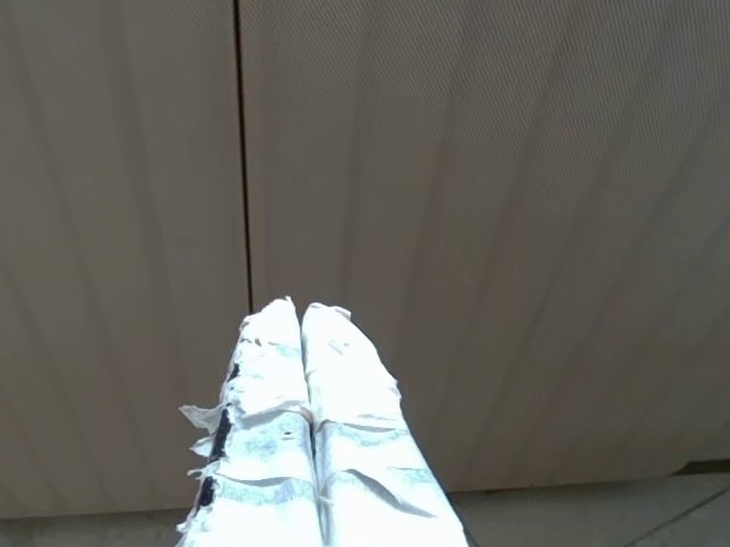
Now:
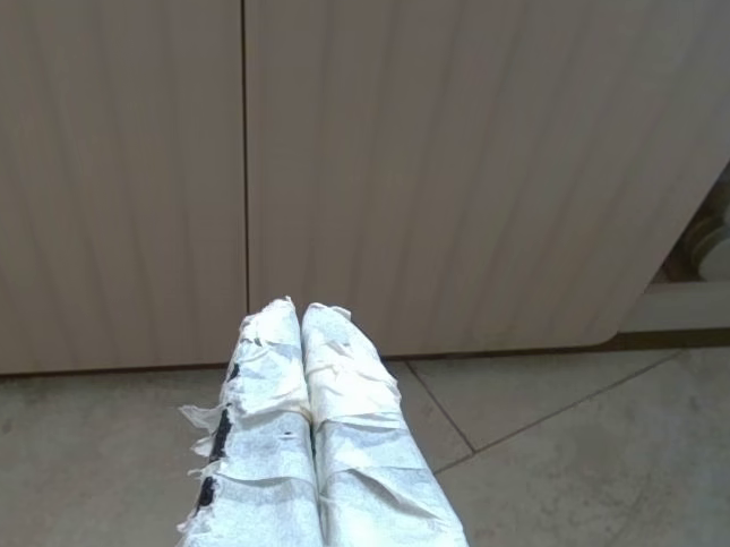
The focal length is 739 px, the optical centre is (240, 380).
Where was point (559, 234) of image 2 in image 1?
[625, 384]
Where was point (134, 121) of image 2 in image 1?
[115, 297]
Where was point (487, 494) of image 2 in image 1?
out of view
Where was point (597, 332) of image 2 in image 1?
[660, 467]
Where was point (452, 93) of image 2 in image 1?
[506, 258]
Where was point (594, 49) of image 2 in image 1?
[687, 209]
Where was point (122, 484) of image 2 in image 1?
out of view
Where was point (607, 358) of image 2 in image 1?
[668, 483]
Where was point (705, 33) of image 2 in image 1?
out of view
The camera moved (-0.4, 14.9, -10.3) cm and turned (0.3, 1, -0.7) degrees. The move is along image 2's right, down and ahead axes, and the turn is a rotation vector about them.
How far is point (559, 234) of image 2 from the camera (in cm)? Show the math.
Same point in image 1: (625, 384)
Lens distortion: small
With the camera's turn undone = (625, 384) rotated by (-0.3, -1, 0.7) degrees = (609, 392)
Shift in y = 392 - 234 = 158 px
Pixels from centre = 392 - 380 = 12 px
Depth = (focal length * move down - pixels from centre * move ahead) / shift = (739 * 14.9 - 12 * (-10.3)) / 158 = (11011.1 - (-123.6)) / 158 = 11134.7 / 158 = 70.5 cm
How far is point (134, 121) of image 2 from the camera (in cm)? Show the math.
Same point in image 1: (115, 297)
Lens distortion: small
With the camera's turn undone = (115, 297) rotated by (-0.3, -1, 0.7) degrees = (103, 299)
Shift in y = 299 - 121 = 178 px
Pixels from centre = 299 - 380 = -81 px
Depth = (focal length * move down - pixels from centre * move ahead) / shift = (739 * 14.9 - (-81) * (-10.3)) / 178 = (11011.1 - 834.3) / 178 = 10176.8 / 178 = 57.2 cm
